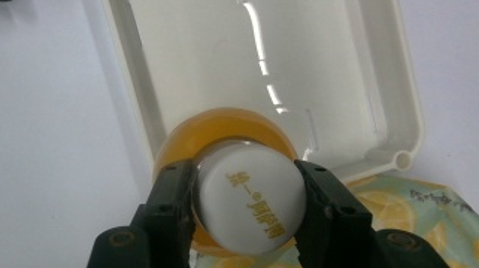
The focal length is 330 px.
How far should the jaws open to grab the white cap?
3.2 cm
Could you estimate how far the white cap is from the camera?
9.2 cm
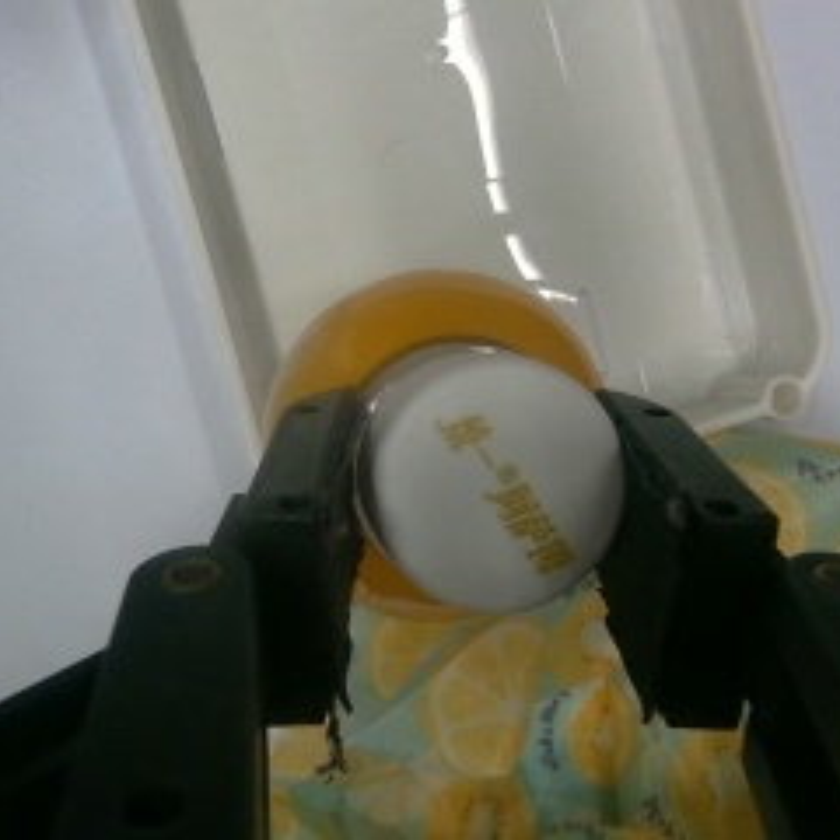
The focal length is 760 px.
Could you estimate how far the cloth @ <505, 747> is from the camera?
21.1 cm
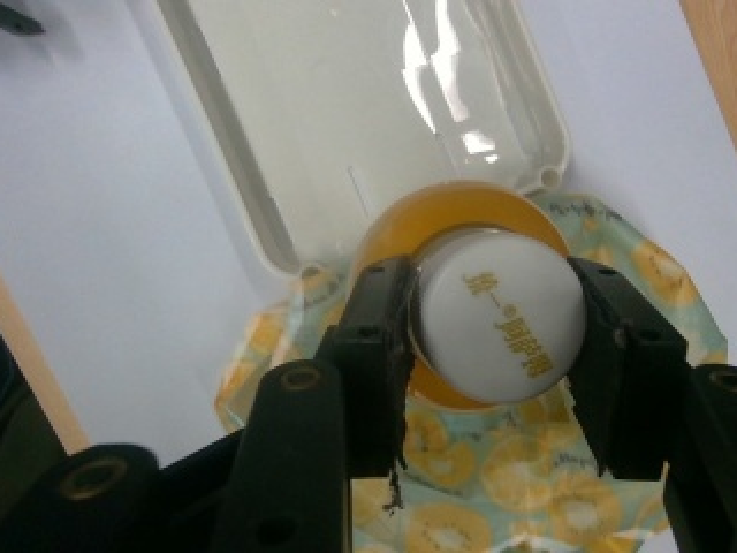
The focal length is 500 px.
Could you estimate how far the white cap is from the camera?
9.2 cm
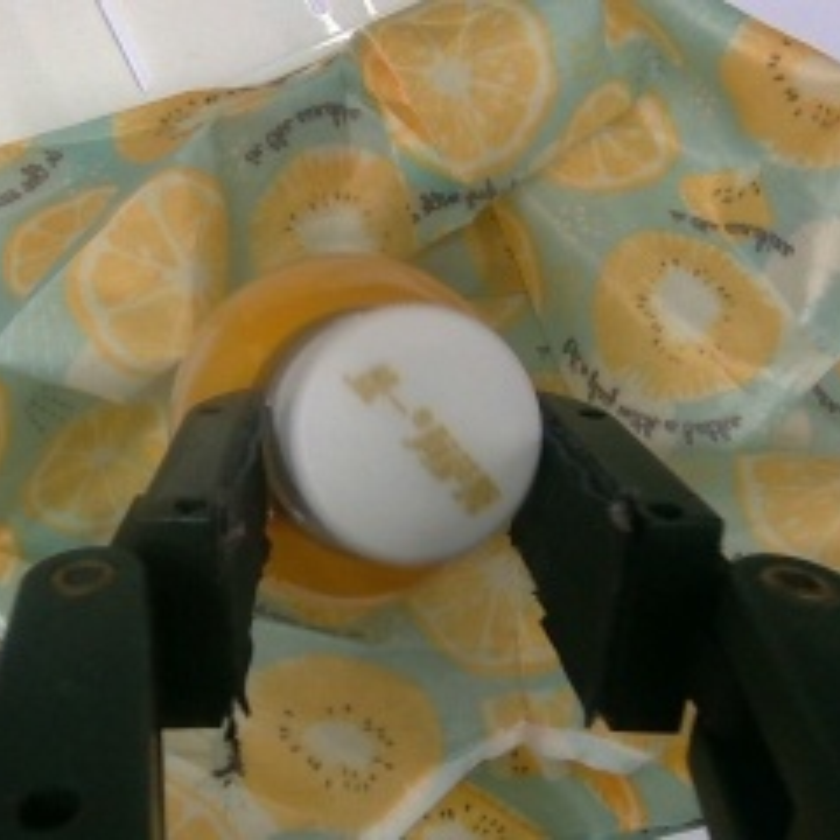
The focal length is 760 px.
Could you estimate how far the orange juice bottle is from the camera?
9.0 cm
